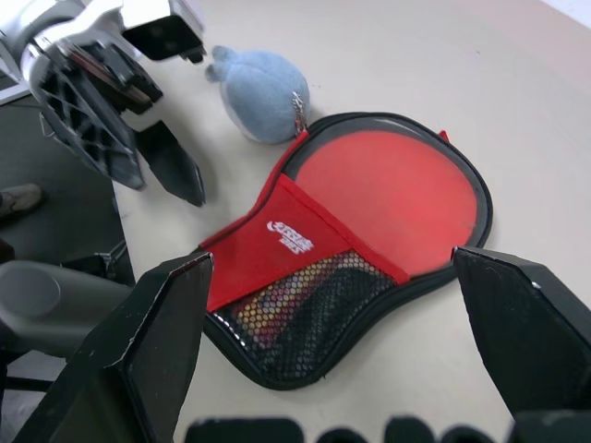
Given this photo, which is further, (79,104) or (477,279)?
(79,104)

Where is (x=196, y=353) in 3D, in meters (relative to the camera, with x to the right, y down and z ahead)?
(-0.023, 0.031, 0.087)

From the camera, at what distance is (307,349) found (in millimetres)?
227

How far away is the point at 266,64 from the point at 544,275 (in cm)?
29.2

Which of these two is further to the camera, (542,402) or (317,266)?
(317,266)

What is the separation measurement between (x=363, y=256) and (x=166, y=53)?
0.189 meters

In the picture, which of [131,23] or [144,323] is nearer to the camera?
[144,323]

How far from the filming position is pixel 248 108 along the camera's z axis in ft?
1.021

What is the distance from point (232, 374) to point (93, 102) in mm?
173

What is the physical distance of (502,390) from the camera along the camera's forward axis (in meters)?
0.078

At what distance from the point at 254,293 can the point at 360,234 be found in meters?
0.093

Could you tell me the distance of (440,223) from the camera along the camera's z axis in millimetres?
296

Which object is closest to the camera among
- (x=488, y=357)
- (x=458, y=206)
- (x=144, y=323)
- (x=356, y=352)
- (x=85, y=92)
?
(x=144, y=323)

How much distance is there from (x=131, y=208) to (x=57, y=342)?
22.6 centimetres

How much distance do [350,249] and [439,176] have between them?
119mm

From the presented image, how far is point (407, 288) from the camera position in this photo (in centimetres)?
25.8

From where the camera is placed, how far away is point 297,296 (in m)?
0.246

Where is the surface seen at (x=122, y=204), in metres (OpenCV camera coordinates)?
(-0.134, -0.014, 0.288)

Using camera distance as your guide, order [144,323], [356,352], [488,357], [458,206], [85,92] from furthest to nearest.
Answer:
[458,206]
[356,352]
[85,92]
[488,357]
[144,323]

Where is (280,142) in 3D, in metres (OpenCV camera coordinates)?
(-0.011, -0.073, 0.340)

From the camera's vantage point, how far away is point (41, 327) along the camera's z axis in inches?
15.09

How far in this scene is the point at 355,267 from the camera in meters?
0.264

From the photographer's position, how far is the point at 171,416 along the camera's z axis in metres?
0.070
